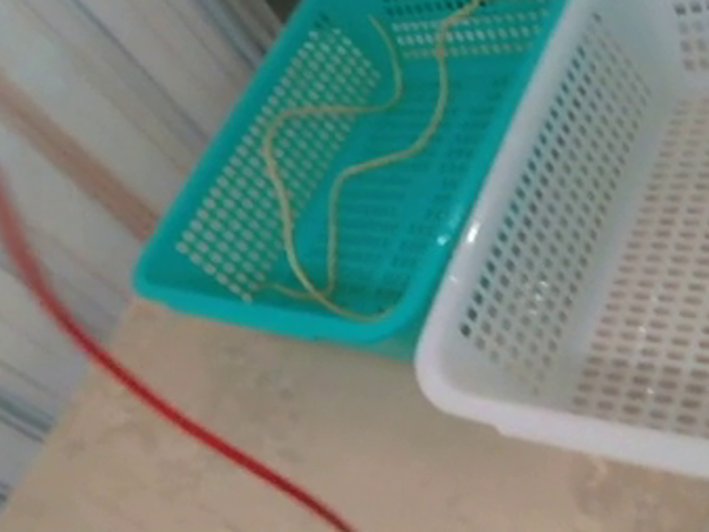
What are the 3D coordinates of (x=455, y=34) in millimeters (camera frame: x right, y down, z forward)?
(87, -196, 718)

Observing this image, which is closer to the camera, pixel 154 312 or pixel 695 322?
pixel 695 322

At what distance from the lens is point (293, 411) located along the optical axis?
60.6 centimetres

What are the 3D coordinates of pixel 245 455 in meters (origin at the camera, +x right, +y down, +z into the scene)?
(-0.080, 0.139, 0.605)

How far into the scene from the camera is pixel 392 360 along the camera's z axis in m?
0.586

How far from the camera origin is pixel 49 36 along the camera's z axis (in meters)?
0.783

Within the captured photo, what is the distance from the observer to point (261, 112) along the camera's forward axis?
2.268ft

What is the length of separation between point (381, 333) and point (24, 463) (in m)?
0.500

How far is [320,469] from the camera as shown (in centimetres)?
56.2

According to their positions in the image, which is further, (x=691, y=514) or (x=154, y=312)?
(x=154, y=312)

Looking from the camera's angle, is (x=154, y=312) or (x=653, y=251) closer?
(x=653, y=251)

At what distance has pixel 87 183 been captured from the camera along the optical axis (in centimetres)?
82.5

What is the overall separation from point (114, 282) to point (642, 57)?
1.803ft

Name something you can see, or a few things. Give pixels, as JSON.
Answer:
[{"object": "pale yellow cable", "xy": [365, 167]}]

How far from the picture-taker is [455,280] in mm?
456

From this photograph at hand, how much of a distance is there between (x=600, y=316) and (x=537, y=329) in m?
0.047

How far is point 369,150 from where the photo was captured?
73.2 cm

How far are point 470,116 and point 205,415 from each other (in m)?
0.323
